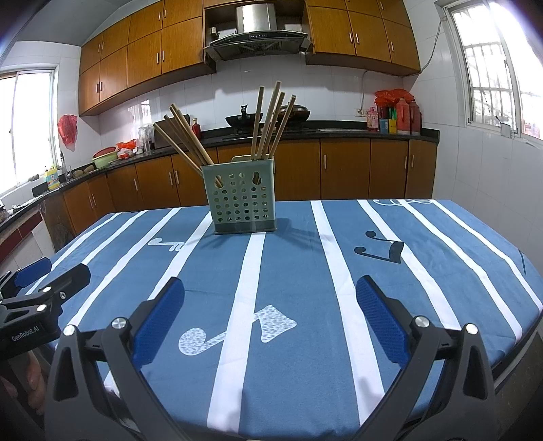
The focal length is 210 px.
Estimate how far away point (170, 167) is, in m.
1.48
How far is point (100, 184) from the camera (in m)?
1.40
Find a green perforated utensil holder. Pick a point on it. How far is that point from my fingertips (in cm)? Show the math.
Where the fingertips would meet: pixel (272, 279), depth ~ 12.9 cm
Green perforated utensil holder: pixel (242, 206), depth ~ 39.6 cm
Ahead = object depth - fingertip depth = 39.6 - 12.9 = 26.7 cm
Right of the fingertips ~ -5.5 cm
Down from the fingertips ~ -6.6 cm
Distance = sqrt(ahead**2 + right**2 + down**2) = sqrt(26.7**2 + (-5.5)**2 + (-6.6)**2) = 28.0 cm
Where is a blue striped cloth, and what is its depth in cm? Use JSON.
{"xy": [270, 348], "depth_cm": 18.8}
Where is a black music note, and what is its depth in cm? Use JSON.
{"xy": [394, 251], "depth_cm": 31.5}
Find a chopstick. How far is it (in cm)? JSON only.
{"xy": [255, 135], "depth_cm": 31.9}
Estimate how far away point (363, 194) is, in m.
1.60
